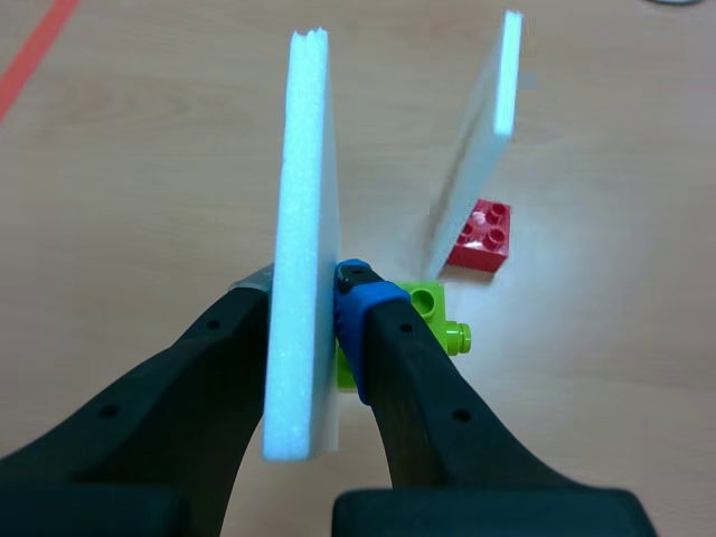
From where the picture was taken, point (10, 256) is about 9.5 inches away.
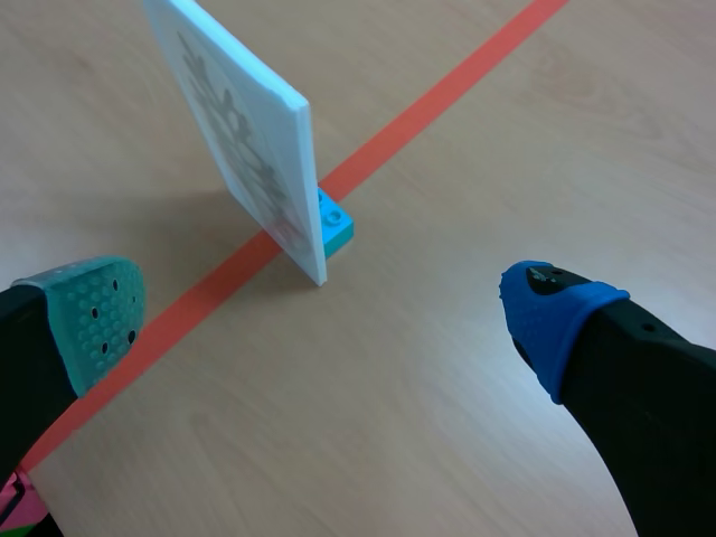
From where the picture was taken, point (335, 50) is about 13.1 inches away.
